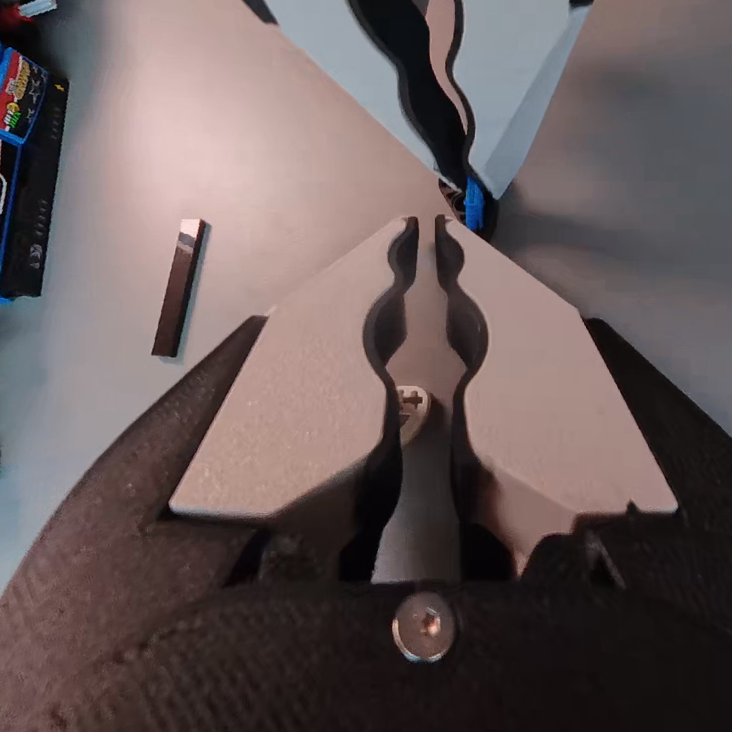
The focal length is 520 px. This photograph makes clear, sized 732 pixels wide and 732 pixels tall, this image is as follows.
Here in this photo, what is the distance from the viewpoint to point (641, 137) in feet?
0.425

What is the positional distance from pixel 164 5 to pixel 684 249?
0.741 ft

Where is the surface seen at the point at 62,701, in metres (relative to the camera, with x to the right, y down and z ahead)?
(-0.025, 0.027, 0.055)

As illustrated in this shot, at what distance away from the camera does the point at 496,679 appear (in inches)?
2.03

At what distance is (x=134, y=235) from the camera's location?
0.197 m

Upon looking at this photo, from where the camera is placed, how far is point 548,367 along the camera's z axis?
0.084 metres

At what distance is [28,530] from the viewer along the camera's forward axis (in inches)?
7.73

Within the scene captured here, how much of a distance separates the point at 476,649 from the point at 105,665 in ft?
0.111

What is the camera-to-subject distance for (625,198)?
130 millimetres

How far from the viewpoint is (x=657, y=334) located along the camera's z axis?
0.412 feet

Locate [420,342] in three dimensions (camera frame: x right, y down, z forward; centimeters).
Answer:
(1.7, -0.9, 15.0)

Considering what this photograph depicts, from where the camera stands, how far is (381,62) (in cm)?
9.6

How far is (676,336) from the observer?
124mm

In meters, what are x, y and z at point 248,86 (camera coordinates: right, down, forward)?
(-0.043, -0.107, 0.186)
